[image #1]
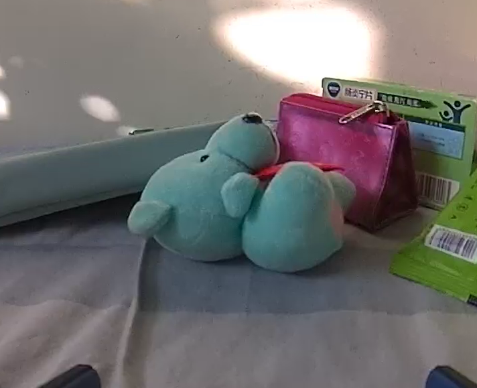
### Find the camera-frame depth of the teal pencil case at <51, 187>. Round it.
0.29 metres

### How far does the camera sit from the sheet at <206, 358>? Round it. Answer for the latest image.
0.20 metres

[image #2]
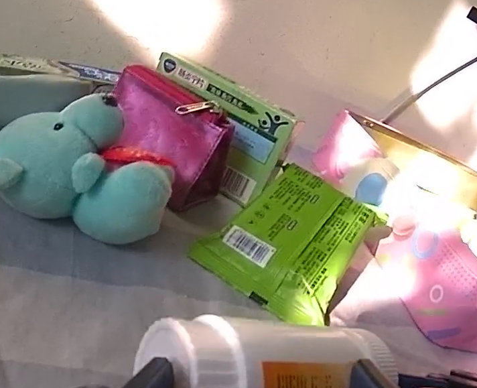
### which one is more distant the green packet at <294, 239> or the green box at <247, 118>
The green box

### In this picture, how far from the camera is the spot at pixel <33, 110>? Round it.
0.29 metres

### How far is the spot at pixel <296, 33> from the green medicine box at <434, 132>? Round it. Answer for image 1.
0.21 metres

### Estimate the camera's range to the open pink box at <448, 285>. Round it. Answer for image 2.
0.34 metres

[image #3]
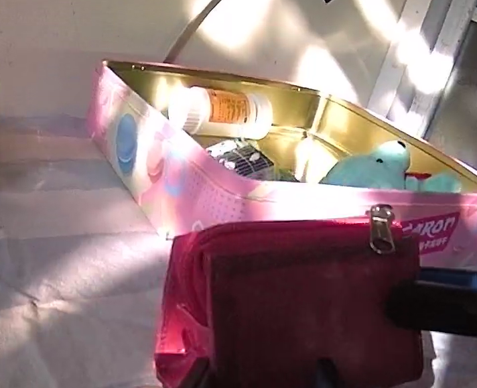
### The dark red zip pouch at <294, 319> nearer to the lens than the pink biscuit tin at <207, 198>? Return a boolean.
True

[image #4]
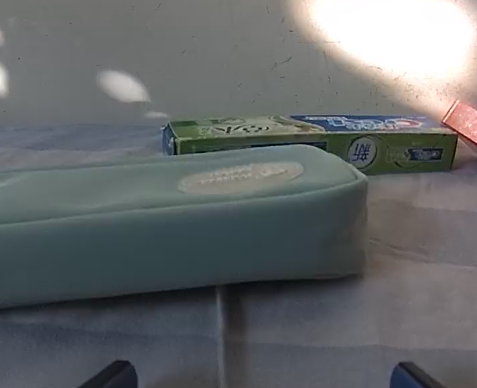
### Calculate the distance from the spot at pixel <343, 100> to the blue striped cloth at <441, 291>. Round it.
0.22 metres

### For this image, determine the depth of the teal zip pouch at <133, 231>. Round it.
0.18 metres

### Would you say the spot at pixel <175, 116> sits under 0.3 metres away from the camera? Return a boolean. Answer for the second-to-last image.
False

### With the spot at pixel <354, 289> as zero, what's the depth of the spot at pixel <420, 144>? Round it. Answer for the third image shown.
0.36 metres

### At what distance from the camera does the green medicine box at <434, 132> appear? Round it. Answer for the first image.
0.31 metres

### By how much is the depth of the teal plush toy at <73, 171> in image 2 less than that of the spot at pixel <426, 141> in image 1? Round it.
0.08 metres

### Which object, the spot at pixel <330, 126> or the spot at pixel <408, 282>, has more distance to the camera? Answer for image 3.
The spot at pixel <330, 126>

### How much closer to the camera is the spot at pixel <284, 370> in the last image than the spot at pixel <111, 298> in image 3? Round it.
0.09 metres

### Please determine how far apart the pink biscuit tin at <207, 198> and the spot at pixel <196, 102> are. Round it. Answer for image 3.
0.26 metres

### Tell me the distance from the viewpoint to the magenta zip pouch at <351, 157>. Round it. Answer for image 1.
0.31 metres

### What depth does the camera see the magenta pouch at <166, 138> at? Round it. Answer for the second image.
0.35 metres

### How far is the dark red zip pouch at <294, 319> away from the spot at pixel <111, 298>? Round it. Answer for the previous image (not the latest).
0.14 metres

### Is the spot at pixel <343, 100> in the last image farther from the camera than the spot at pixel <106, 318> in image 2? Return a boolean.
True

